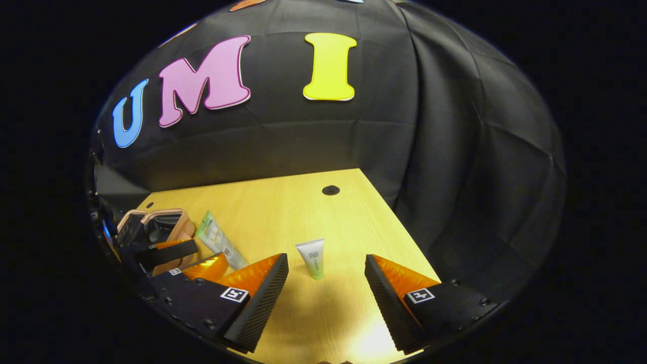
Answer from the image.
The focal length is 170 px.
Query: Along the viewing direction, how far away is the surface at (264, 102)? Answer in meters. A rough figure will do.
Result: 0.39
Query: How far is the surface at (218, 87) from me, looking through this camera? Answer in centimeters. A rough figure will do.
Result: 31
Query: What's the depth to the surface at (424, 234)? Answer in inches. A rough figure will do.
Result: 24
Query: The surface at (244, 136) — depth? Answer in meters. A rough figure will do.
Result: 0.44
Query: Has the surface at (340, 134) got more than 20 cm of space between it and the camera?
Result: yes
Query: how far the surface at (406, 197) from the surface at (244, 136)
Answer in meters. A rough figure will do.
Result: 0.72
